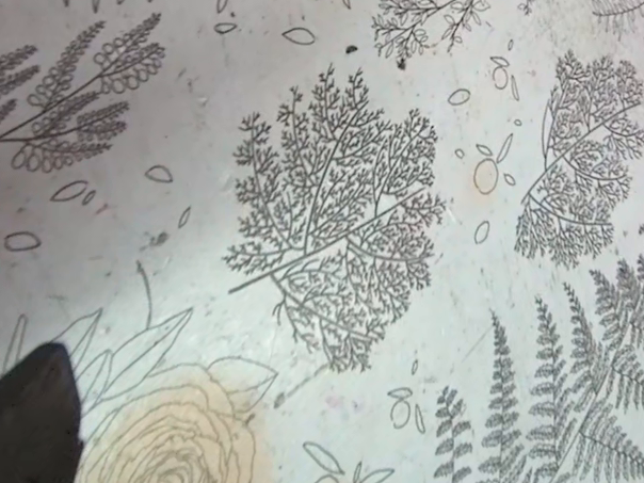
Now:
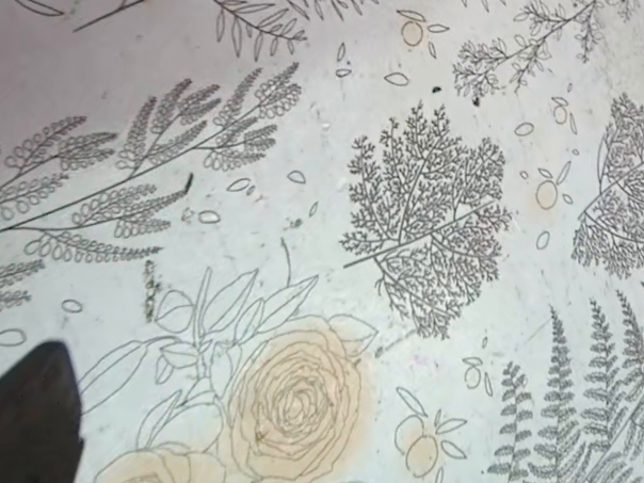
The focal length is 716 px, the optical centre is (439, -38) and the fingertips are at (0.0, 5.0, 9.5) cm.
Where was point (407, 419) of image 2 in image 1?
[318, 482]
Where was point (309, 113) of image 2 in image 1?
[177, 84]
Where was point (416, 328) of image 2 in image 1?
[328, 362]
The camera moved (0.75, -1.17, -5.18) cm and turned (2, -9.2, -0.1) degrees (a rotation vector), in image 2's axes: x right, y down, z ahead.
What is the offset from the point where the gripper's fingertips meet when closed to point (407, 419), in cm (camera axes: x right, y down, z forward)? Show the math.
Same point in image 1: (318, 482)
Lens distortion: small
Without the rotation = (318, 482) rotated by (-2, 9.2, 0.1) degrees = (432, 513)
Disparity in y = 513 − 419 = 94 px
Pixels from centre = 513 − (-38) = 551 px
Depth = (focal length × move down − pixels from centre × move ahead) / disparity = (716 × (-1.17) − 551 × (-5.18)) / 94 = (-837.72 − (-2854.18)) / 94 = 2016.46 / 94 = 21.5 cm
Right of the camera ≈ -0.9 cm
Down from the camera ≈ 12.9 cm
Offset = (right, down, depth) − fingertips = (-0.9, 12.9, 21.5) − (0.0, 5.0, 9.5) = (-0.9, 7.9, 12.0) cm
Between the fingers? no
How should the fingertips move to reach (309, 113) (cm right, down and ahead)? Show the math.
Same point in image 1: (177, 84)
Lens distortion: small
Without the rotation = (177, 84) rotated by (-2, 9.2, 0.1) degrees = (300, 104)
Disparity in x = 300 − 309 = -9 px, too small to triangulate
Estimated depth ≈ 20.0 cm
Right of the camera ≈ -3.6 cm
Down from the camera ≈ 3.9 cm
Offset = (right, down, depth) − fingertips = (-3.6, 3.9, 20.0) − (0.0, 5.0, 9.5) = (-3.6, -1.1, 10.5) cm
Between the fingers? no
